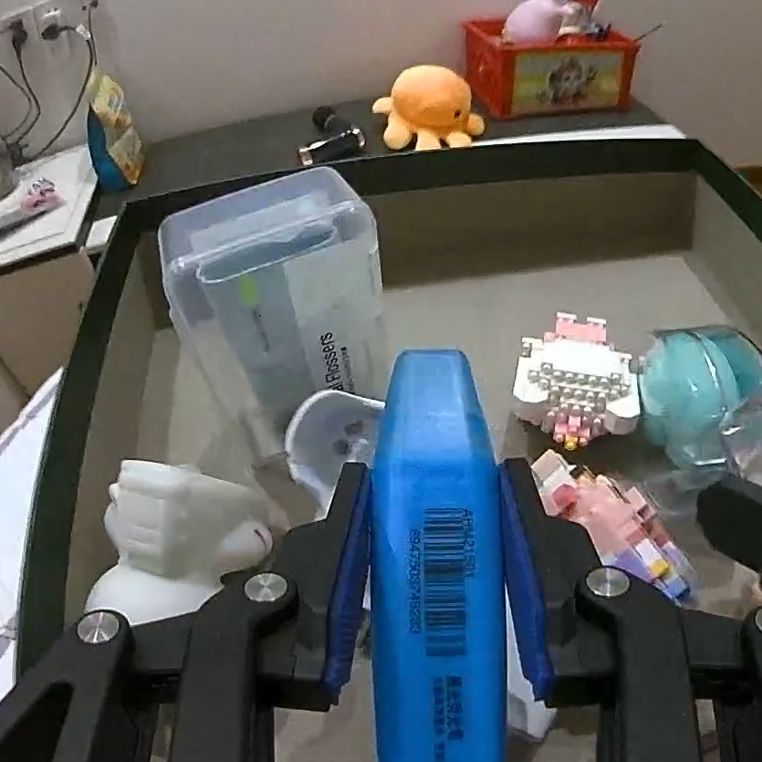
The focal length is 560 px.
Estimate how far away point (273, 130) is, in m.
1.066
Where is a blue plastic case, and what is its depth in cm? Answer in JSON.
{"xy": [437, 580], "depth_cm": 9.7}
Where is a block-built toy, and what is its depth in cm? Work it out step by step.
Position in the image: (573, 387)
Opposite edges: (514, 381), (636, 381)
Span in the image = 636 - 514 = 122 px
Physical span ≈ 4.2 cm
Depth = focal length × physical span / span in the image = 560 × 4.2 / 122 = 19.3 cm
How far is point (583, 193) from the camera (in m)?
0.259
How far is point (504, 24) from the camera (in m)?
1.109
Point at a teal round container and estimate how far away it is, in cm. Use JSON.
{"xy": [697, 391], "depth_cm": 15.6}
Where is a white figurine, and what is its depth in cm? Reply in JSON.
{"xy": [167, 518], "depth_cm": 12.6}
